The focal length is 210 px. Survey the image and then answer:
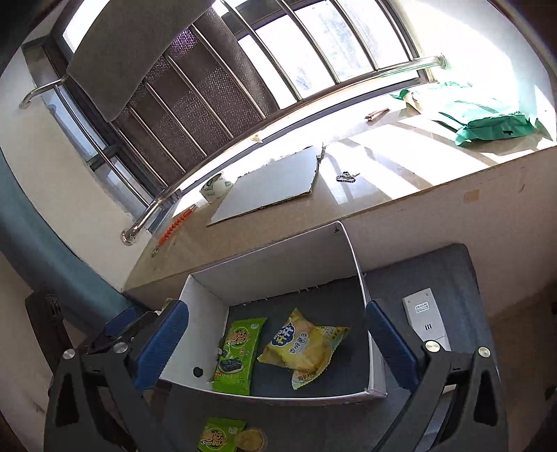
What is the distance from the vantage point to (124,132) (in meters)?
0.63

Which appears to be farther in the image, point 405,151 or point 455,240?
point 405,151

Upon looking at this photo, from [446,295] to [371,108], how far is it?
53.5 centimetres

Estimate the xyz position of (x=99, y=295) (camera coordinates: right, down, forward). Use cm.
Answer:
(-53.0, 16.8, 46.9)

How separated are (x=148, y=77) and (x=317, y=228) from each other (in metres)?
0.75

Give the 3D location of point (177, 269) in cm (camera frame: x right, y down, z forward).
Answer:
(-21.6, 6.5, 43.7)

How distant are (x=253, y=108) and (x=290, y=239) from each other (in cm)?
49.9

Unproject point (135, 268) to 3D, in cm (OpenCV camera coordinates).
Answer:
(-51.2, 10.6, 66.3)

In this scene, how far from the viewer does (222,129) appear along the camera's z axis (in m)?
0.63

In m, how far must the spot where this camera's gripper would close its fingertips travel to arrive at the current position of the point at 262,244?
0.19

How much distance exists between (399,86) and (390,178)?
0.58 meters

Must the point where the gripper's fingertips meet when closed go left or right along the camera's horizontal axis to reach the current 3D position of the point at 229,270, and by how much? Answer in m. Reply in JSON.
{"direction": "left", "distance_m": 0.076}

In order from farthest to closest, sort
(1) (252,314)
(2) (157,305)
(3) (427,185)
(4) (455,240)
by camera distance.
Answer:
(2) (157,305) → (1) (252,314) → (4) (455,240) → (3) (427,185)

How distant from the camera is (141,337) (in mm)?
67

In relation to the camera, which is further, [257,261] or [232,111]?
[232,111]

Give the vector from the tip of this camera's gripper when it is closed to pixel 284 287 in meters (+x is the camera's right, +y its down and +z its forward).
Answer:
(0.016, 0.045, 0.234)

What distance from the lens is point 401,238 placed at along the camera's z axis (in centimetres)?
26.5

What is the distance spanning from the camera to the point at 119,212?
69.6cm

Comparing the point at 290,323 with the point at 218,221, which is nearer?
the point at 290,323

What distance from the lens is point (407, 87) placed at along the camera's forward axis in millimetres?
491

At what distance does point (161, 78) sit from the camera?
484 millimetres

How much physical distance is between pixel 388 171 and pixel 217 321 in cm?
40.4

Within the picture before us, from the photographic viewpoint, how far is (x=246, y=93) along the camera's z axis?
1.743 ft

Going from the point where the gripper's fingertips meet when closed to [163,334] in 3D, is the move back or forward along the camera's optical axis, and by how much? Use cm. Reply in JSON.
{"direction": "back", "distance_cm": 5.3}

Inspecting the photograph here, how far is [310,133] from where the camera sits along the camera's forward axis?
1.882 ft

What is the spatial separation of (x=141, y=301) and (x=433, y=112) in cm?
93.6

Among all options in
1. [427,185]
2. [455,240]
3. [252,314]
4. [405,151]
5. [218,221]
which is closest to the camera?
[427,185]
